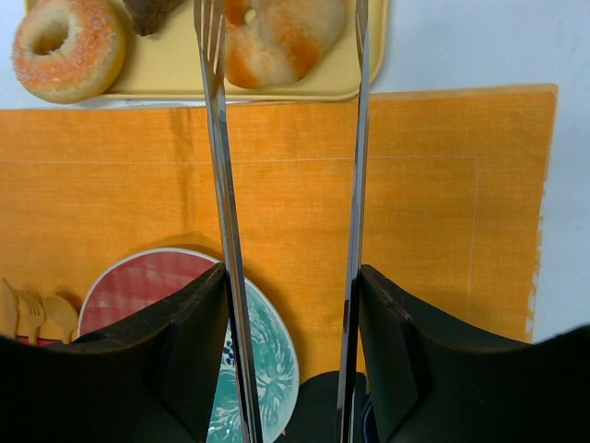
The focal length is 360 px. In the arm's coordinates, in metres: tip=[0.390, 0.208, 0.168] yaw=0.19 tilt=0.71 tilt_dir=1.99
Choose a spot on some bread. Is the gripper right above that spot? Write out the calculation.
Bread: at (281, 42)
Going straight down, the gripper lands at: (331, 213)
Error right in the image ≈ -0.032 m
Error up in the image ≈ 0.124 m
Image right, in the arm's axes = (cos(yaw), sin(yaw)) = (cos(0.19), sin(0.19)) = (0.982, 0.189)
Image up, in the arm's axes = (-sin(yaw), cos(yaw)) = (-0.189, 0.982)
Move = error right × image right + error up × image up = -0.032 × (0.982, 0.189) + 0.124 × (-0.189, 0.982) = (-0.055, 0.116) m
New position = tip + move = (0.390, 0.208) + (-0.055, 0.116) = (0.335, 0.324) m
Length of the move = √((-0.055)² + 0.116²) = 0.128 m
Lined up (within 0.02 m)? 0.128 ≥ 0.02, so no
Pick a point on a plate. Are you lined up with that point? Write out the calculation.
Plate: at (138, 281)
Going straight down, the gripper lands at: (331, 213)
Error right in the image ≈ -0.176 m
Error up in the image ≈ -0.066 m
Image right, in the arm's axes = (cos(yaw), sin(yaw)) = (cos(0.19), sin(0.19)) = (0.982, 0.189)
Image up, in the arm's axes = (-sin(yaw), cos(yaw)) = (-0.189, 0.982)
Move = error right × image right + error up × image up = -0.176 × (0.982, 0.189) + (-0.066) × (-0.189, 0.982) = (-0.160, -0.098) m
New position = tip + move = (0.390, 0.208) + (-0.160, -0.098) = (0.230, 0.110) m
Length of the move = √((-0.160)² + (-0.098)²) = 0.188 m
Lined up (within 0.02 m)? 0.188 ≥ 0.02, so no
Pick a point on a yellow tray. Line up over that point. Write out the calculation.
Yellow tray: at (185, 79)
Going straight down, the gripper lands at: (331, 213)
Error right in the image ≈ -0.124 m
Error up in the image ≈ 0.112 m
Image right, in the arm's axes = (cos(yaw), sin(yaw)) = (cos(0.19), sin(0.19)) = (0.982, 0.189)
Image up, in the arm's axes = (-sin(yaw), cos(yaw)) = (-0.189, 0.982)
Move = error right × image right + error up × image up = -0.124 × (0.982, 0.189) + 0.112 × (-0.189, 0.982) = (-0.143, 0.087) m
New position = tip + move = (0.390, 0.208) + (-0.143, 0.087) = (0.247, 0.295) m
Length of the move = √((-0.143)² + 0.087²) = 0.167 m
Lined up before moving (within 0.02 m)? 0.167 ≥ 0.02, so no
